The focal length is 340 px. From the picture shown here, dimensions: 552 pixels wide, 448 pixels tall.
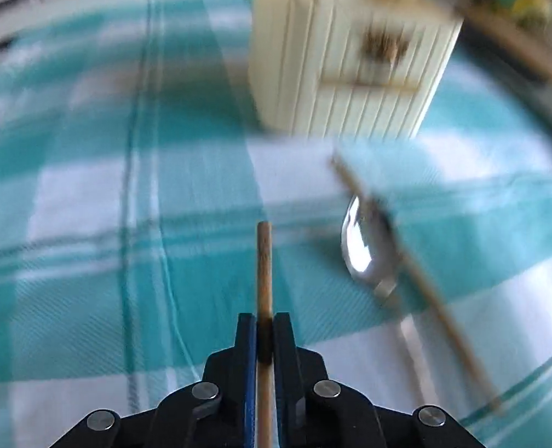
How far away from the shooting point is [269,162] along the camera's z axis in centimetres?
26.7

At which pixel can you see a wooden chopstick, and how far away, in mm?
(263, 269), 140 mm

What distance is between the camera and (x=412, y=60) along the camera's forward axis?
0.23 m

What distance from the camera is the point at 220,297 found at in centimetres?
19.4

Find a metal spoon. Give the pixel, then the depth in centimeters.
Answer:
[365,242], 21.2 centimeters

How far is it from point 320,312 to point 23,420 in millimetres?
192

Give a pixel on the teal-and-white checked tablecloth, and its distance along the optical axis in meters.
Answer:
(44, 258), 0.191 meters

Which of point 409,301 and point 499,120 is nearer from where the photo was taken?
point 409,301

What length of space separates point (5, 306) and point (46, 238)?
5.9 cm

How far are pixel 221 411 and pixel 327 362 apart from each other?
123 mm

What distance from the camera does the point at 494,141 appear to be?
0.34 meters

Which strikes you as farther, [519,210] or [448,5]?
[448,5]

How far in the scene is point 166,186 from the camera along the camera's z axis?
0.24 meters

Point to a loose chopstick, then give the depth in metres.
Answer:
(417, 280), 0.213 metres

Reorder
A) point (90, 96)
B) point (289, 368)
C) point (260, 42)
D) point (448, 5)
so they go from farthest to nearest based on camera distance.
point (448, 5) > point (90, 96) > point (260, 42) > point (289, 368)

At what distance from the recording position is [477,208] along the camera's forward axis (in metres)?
0.27

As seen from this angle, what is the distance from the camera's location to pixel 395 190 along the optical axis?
10.51 inches

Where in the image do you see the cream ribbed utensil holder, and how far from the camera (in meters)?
(346,60), 0.228 meters

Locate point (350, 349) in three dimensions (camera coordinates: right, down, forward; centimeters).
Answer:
(4.4, 7.2, 18.3)

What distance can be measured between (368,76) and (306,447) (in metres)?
0.26

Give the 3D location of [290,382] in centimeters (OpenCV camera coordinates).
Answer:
(0.4, 3.7, 7.4)

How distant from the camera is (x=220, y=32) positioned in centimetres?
42.4
